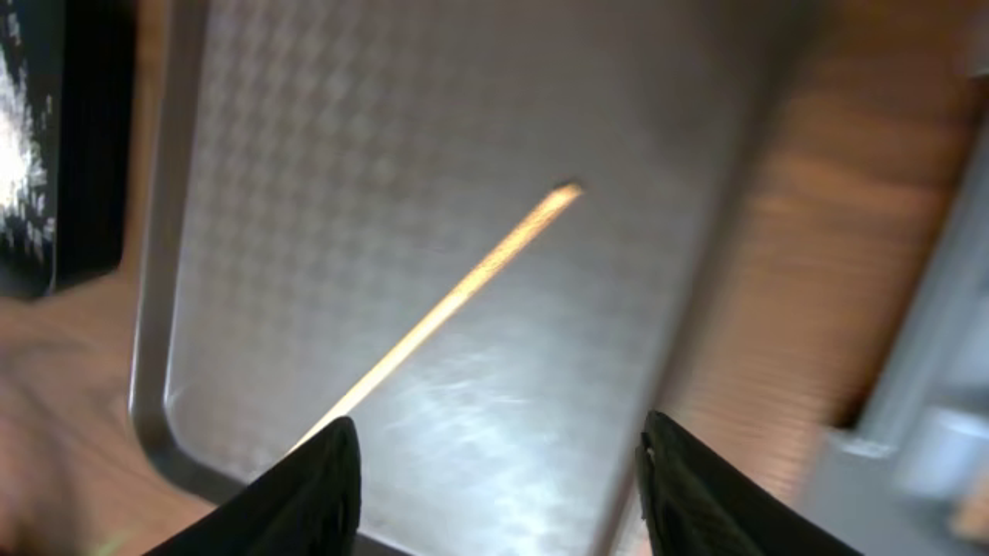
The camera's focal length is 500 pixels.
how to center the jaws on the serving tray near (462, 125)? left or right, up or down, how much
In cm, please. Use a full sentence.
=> To face the serving tray head-on, the hand should translate 1.4 centimetres left and 3.6 centimetres up.
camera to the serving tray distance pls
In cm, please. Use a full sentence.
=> The distance between the lens and the serving tray is 24.3 centimetres.
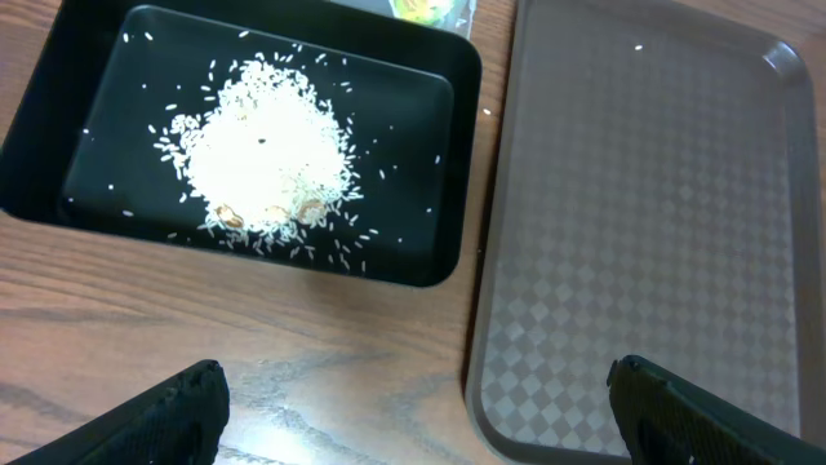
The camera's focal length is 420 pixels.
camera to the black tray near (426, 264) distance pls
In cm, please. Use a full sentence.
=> The distance between the lens and the black tray is 30.6 centimetres.
